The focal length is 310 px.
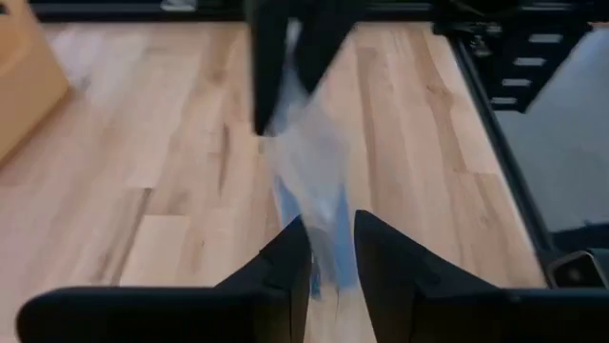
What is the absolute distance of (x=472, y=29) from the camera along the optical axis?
1.598ft

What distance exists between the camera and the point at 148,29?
0.493m

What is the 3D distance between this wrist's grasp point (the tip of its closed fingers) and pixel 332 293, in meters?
0.164

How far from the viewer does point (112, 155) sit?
343 millimetres

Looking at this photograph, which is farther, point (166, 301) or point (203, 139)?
point (203, 139)

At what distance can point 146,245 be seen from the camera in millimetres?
282

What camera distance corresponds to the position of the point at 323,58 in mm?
97

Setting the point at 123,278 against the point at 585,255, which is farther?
the point at 123,278

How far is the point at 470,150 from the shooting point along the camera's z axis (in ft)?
1.120

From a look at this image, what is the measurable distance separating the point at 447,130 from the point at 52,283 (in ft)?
1.381

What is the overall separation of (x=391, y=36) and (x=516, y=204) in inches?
12.07

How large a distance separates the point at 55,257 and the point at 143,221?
3.05 inches

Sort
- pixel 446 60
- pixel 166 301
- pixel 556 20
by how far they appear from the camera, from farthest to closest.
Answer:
pixel 556 20, pixel 446 60, pixel 166 301

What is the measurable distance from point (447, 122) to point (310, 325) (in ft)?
0.903

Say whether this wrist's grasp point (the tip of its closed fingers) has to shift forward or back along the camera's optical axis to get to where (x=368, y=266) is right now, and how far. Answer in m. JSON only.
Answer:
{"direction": "back", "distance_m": 0.021}

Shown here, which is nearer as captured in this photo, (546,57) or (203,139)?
(203,139)

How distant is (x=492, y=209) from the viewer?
29.7 cm

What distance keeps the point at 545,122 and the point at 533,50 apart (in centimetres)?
128.6

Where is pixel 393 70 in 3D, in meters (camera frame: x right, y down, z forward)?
(0.120, -0.143, 0.425)

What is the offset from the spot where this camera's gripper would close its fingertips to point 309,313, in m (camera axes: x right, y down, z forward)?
(-0.008, 0.092, 0.135)

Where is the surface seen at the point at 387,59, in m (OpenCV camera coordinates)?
(0.116, -0.164, 0.439)

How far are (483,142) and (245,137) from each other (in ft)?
0.890

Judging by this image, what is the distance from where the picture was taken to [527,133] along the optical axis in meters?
1.469

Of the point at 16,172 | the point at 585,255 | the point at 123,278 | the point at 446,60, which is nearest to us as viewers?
the point at 585,255

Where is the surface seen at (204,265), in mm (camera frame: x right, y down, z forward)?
(-90, 80, 270)

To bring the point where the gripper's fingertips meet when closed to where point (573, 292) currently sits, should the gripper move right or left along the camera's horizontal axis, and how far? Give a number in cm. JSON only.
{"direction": "right", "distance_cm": 2.0}

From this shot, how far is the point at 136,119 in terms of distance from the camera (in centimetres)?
37.6
